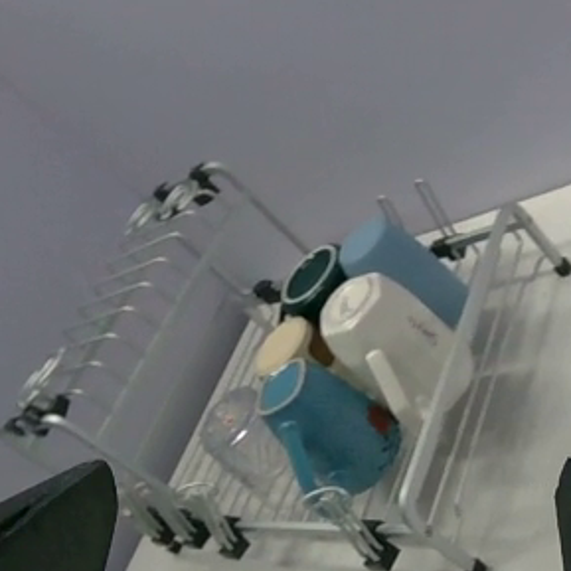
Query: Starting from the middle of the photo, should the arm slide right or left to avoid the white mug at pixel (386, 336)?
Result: Left
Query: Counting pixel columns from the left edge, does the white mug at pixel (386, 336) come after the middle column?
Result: Yes
